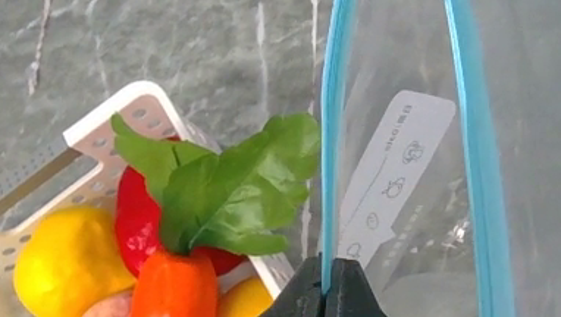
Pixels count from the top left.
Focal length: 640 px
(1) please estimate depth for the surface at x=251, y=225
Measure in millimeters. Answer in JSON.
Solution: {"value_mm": 319}
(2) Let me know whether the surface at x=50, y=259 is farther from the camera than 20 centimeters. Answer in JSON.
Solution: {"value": true}
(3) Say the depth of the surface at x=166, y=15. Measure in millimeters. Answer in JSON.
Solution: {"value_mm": 488}
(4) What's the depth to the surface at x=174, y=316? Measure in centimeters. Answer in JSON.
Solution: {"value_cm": 31.7}
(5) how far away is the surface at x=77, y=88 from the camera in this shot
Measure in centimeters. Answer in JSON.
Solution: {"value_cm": 49.9}
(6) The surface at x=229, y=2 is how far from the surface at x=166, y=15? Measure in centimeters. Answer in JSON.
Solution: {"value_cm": 5.0}
